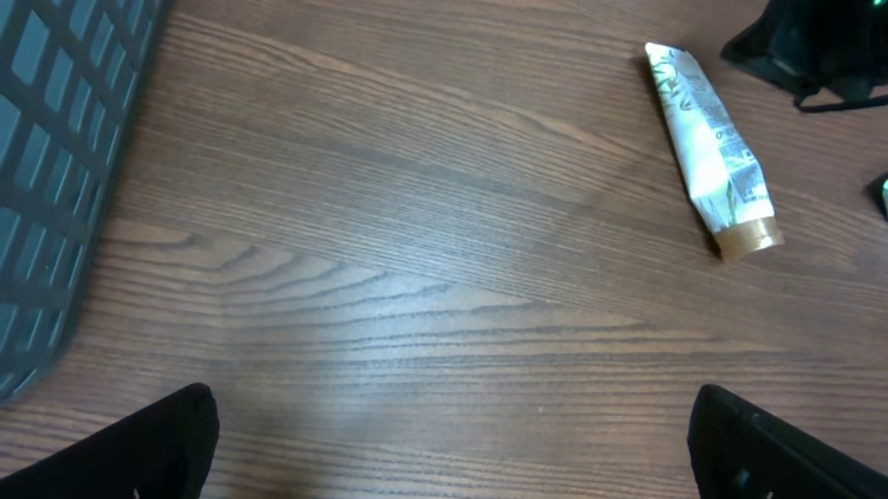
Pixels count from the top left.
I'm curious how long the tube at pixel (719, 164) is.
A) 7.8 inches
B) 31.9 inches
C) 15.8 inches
A)
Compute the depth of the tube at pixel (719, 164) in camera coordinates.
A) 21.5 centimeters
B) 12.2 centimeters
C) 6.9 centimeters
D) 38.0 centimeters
D)
